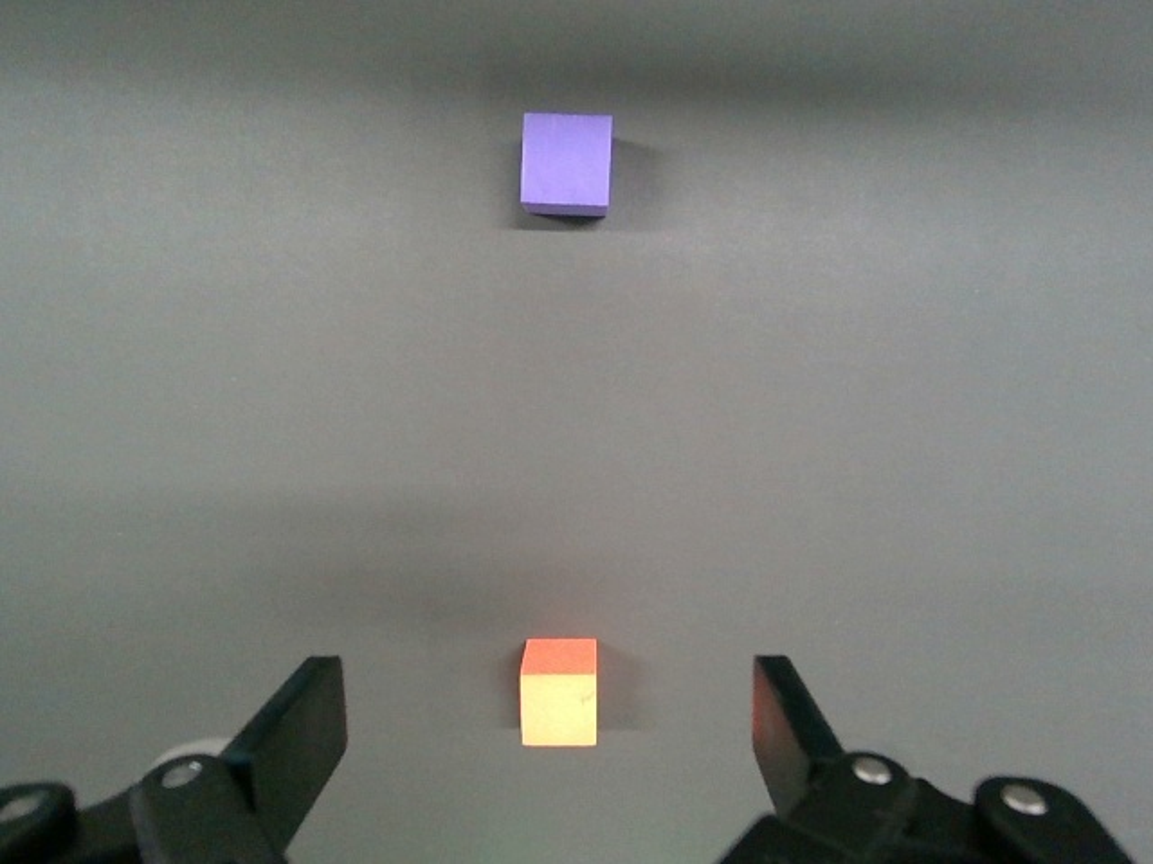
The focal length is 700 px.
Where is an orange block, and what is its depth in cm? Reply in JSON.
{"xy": [557, 693], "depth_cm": 55.7}
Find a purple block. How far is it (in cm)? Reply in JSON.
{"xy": [564, 162], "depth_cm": 48.5}
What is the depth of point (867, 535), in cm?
58.7
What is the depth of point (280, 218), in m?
0.549
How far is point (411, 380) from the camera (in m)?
0.569
